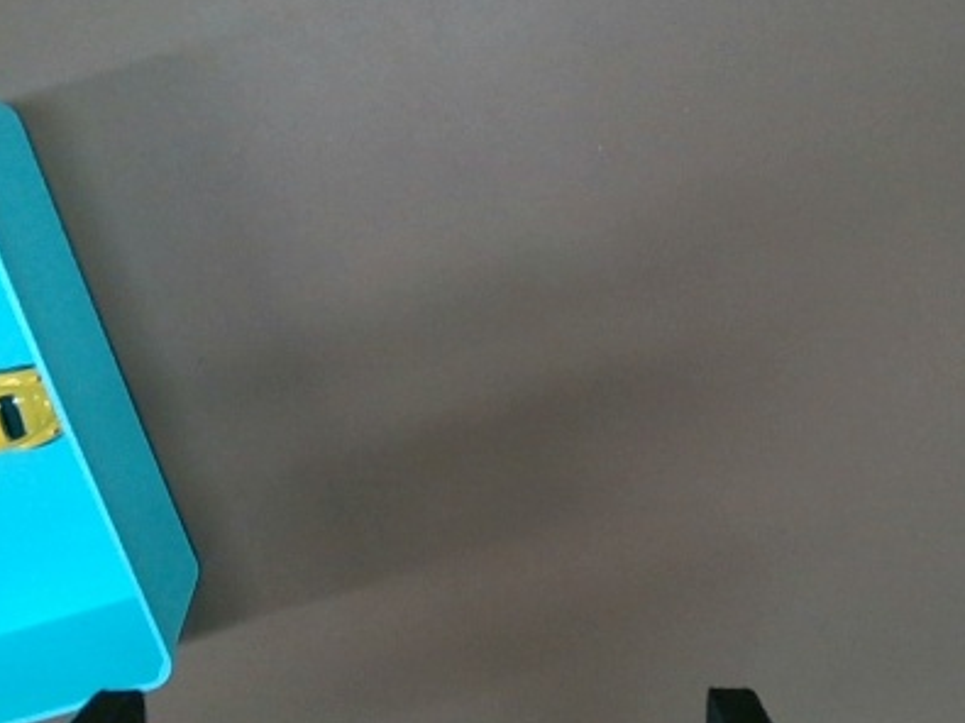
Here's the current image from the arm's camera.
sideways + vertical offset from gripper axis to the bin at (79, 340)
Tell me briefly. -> I'd say 20.5 cm left and 3.7 cm up.
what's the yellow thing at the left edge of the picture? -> looks like a toy car
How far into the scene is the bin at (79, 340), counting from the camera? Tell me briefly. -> Roughly 49.4 cm from the viewpoint.
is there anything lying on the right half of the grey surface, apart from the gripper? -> no, it's bare
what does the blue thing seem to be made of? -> plastic, by the look of it
